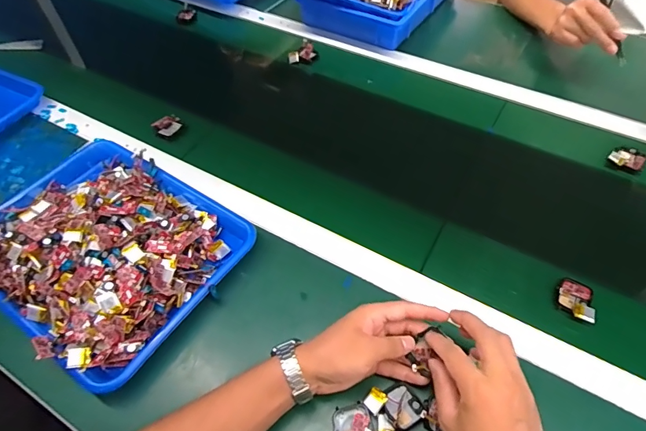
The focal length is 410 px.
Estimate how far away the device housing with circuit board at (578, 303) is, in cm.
49.4
